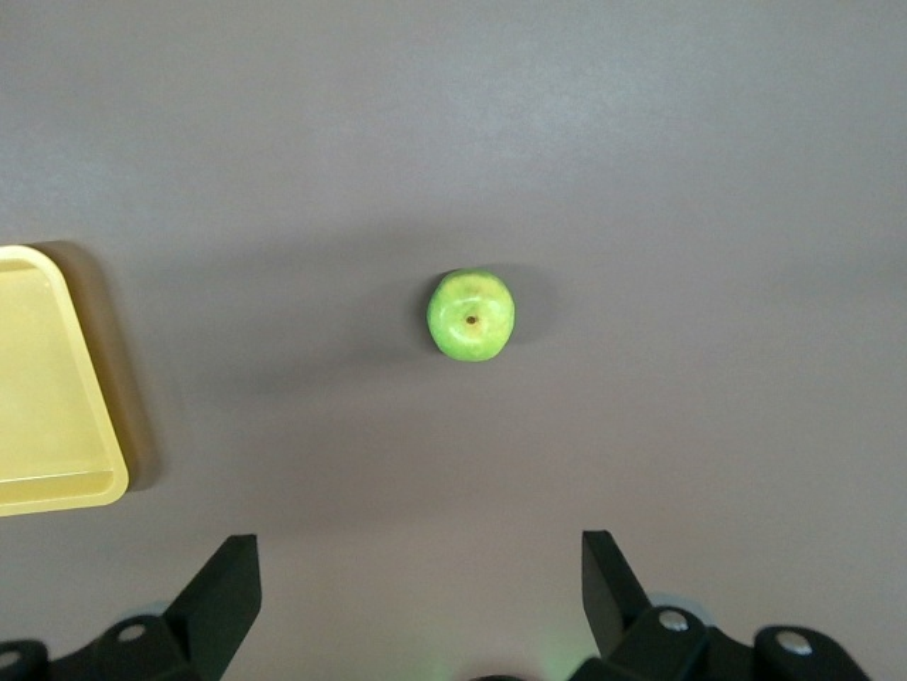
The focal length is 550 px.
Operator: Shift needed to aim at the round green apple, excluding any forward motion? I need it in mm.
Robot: right 25 millimeters; up 56 millimeters
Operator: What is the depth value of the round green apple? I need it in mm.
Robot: 454 millimeters
